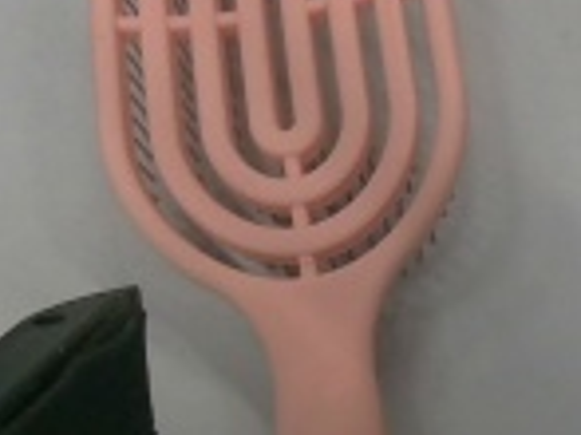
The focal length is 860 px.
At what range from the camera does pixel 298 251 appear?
0.550 feet

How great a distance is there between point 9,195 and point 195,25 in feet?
0.19

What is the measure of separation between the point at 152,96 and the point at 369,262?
5.3cm

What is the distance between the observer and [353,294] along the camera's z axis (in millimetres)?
166

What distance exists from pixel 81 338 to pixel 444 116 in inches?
3.96

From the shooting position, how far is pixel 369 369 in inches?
6.44

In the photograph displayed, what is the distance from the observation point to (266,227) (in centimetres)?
17.0

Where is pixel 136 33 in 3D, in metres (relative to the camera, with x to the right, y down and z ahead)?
(-0.030, -0.036, 0.182)

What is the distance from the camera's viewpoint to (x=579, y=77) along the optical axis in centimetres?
21.8

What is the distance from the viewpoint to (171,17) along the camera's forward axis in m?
0.18

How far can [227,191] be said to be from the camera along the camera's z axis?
17.6 cm

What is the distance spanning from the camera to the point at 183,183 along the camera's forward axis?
171mm

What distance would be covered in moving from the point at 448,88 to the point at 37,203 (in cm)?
9.5

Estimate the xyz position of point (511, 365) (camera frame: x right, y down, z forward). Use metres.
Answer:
(0.050, 0.033, 0.186)

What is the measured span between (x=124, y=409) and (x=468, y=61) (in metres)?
0.16

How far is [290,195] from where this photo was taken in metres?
0.17

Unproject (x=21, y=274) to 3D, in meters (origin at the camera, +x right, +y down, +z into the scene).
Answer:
(-0.056, 0.013, 0.194)

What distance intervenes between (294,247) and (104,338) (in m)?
0.09
